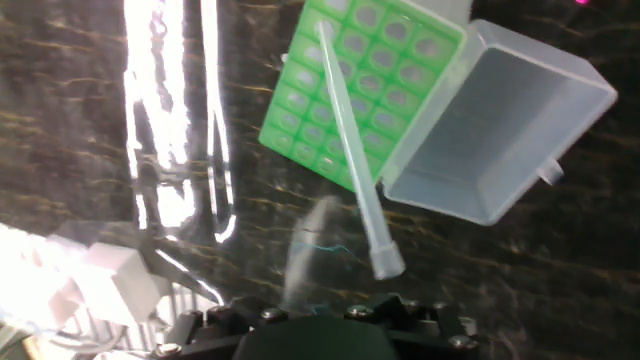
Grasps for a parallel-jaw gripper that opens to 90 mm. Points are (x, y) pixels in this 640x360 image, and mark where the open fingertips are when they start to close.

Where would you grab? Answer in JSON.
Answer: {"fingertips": [[286, 101], [422, 236]]}

